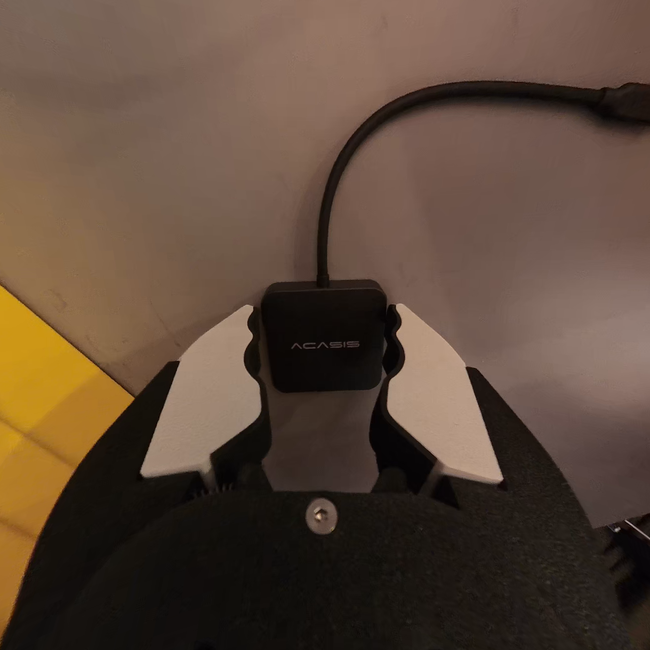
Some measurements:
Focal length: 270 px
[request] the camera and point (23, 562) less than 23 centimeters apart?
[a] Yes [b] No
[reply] a
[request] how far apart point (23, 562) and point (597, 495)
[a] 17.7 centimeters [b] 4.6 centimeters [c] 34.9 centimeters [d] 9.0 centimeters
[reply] c
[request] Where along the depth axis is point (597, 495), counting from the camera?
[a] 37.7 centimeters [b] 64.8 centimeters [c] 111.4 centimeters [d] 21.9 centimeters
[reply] d
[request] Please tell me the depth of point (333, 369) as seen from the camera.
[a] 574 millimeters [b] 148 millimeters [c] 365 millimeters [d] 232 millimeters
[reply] b
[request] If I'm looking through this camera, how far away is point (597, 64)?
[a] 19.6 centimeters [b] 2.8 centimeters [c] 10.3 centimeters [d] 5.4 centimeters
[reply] c
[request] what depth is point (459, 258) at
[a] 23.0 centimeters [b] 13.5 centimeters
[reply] b
